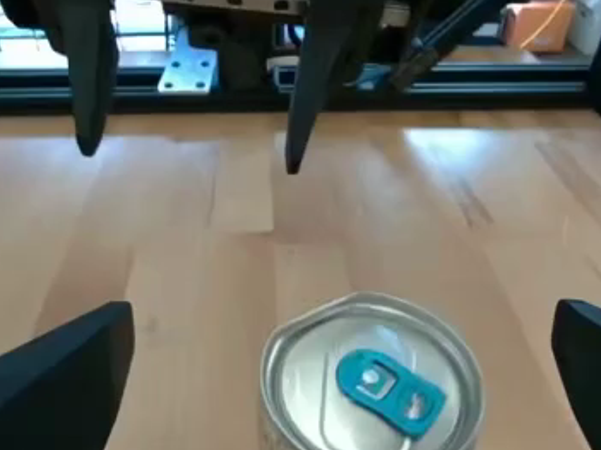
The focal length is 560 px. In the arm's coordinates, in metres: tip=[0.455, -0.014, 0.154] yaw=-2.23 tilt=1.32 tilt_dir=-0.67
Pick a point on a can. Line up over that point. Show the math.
Can: pixel (370, 385)
Spot straight below the gripper: (323, 408)
Gap right in the image ≈ 0.011 m
Gap up in the image ≈ 0.005 m
Image right, in the arm's axes = (cos(yaw), sin(yaw)) = (cos(-2.23), sin(-2.23)) = (-0.612, -0.790)
Image up, in the arm's axes = (-sin(yaw), cos(yaw)) = (0.790, -0.612)
Move = gap right · image right + gap up · image up = 0.011 · (-0.612, -0.790) + 0.005 · (0.790, -0.612) = (-0.003, -0.012) m
New position = tip + move = (0.455, -0.014) + (-0.003, -0.012) = (0.452, -0.026) m
Length of the move = √((-0.003)² + (-0.012)²) = 0.012 m
Lined up before the move (within 0.02 m)? 0.012 < 0.02, so yes
